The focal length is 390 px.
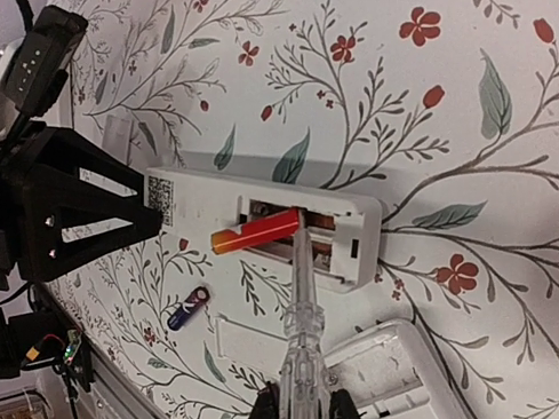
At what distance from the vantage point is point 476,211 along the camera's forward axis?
126mm

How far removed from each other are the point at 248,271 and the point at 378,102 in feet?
0.352

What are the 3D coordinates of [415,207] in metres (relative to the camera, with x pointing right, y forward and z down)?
(0.051, 0.142, -0.001)

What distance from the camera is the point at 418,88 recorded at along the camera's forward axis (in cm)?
13.7

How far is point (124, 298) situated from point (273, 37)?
0.236 meters

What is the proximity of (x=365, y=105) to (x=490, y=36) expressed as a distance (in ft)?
0.190

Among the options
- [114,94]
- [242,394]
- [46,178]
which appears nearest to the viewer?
[46,178]

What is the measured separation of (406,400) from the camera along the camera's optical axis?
131 millimetres

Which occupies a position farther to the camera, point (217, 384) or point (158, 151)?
point (158, 151)

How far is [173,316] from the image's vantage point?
236 mm

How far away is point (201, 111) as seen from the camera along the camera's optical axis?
0.219m

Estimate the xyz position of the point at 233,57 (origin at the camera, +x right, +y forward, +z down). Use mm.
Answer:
(-25, 200, -82)

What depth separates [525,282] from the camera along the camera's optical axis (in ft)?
0.378

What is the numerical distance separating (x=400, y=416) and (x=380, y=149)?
105mm

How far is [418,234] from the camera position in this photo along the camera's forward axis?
0.463 feet

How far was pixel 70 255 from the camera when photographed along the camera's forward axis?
7.83 inches

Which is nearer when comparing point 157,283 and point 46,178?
point 46,178

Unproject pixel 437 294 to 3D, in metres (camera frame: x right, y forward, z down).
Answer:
(0.059, 0.137, 0.032)

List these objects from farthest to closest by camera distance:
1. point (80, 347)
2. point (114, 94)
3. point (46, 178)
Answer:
1. point (80, 347)
2. point (114, 94)
3. point (46, 178)

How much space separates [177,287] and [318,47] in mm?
170

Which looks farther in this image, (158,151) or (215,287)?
(158,151)

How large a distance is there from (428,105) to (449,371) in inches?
4.07

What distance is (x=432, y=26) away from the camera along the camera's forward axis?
0.426 feet
